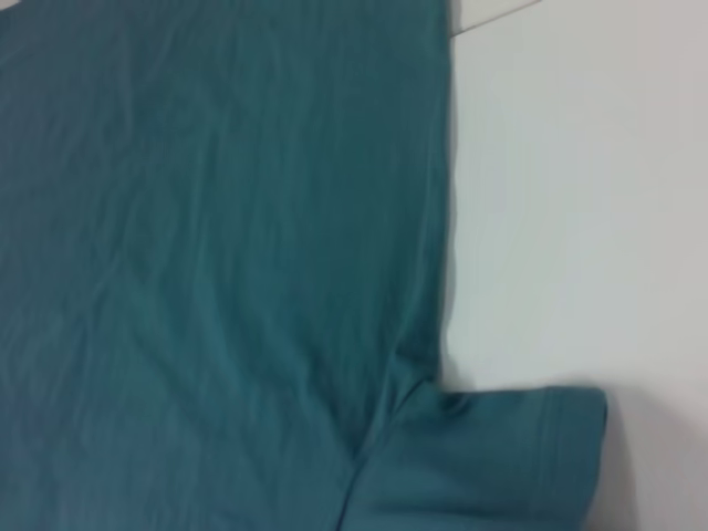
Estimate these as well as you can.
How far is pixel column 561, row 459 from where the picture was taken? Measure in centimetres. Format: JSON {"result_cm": 24.9}
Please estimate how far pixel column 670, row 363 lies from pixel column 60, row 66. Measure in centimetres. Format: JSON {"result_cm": 54.5}
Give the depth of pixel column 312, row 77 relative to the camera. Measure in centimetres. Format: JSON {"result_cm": 40.2}
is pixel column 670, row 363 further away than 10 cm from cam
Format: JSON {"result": true}
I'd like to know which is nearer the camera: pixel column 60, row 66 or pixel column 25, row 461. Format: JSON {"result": "pixel column 25, row 461"}
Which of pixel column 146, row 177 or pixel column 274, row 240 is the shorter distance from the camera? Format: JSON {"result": "pixel column 274, row 240"}
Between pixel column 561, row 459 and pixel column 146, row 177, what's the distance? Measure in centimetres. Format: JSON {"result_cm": 33.1}
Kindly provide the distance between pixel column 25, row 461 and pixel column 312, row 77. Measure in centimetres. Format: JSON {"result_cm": 29.5}
